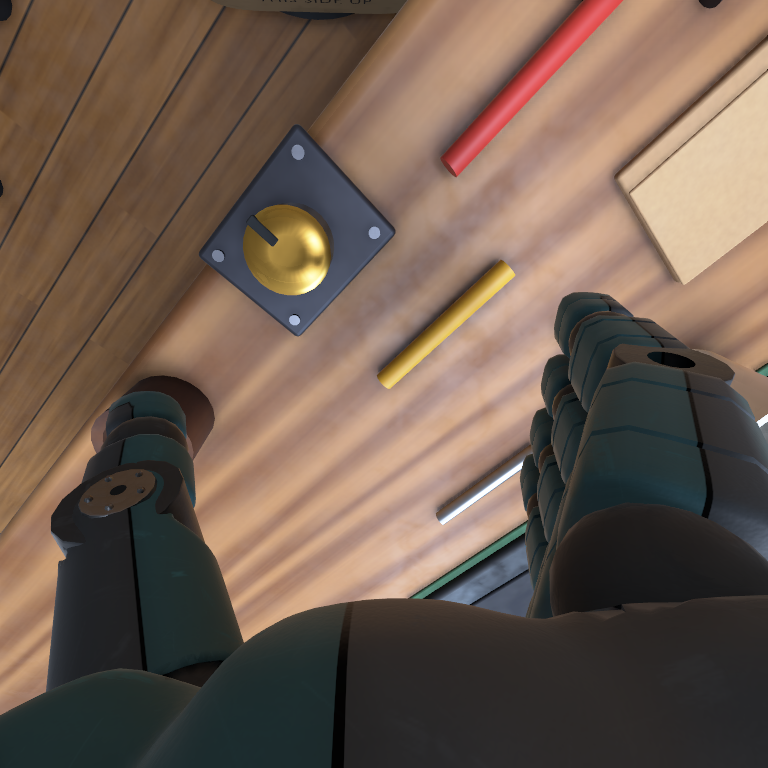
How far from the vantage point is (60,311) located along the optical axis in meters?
1.00

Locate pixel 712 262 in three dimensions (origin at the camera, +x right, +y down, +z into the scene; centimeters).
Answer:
(24.6, -9.1, 27.7)

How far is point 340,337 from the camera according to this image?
29.9 cm

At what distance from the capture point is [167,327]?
0.29 meters

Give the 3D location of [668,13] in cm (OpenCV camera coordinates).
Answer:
(16.7, -21.7, 21.8)

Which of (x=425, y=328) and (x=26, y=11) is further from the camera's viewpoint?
(x=26, y=11)

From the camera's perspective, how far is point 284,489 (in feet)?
1.22

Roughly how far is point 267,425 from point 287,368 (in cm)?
6.1

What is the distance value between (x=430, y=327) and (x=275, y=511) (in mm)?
249

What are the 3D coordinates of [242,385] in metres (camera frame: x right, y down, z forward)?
(-0.120, 0.001, 0.314)

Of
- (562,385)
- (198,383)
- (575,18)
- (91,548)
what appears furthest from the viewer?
(198,383)

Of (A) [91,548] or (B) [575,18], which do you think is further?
(B) [575,18]

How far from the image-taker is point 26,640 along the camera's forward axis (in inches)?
18.11

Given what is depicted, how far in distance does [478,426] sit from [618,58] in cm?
27.3

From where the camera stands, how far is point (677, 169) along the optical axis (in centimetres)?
24.7

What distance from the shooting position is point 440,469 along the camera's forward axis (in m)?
0.37

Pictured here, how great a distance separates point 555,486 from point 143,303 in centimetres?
114.9

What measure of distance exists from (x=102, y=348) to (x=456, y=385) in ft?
3.71

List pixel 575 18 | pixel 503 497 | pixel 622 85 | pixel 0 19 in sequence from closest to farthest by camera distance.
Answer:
pixel 575 18 < pixel 622 85 < pixel 503 497 < pixel 0 19

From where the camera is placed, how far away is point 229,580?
1.411 ft

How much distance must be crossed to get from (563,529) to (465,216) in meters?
0.25

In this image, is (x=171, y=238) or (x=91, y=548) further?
(x=171, y=238)

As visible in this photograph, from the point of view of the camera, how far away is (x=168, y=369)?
0.30 metres
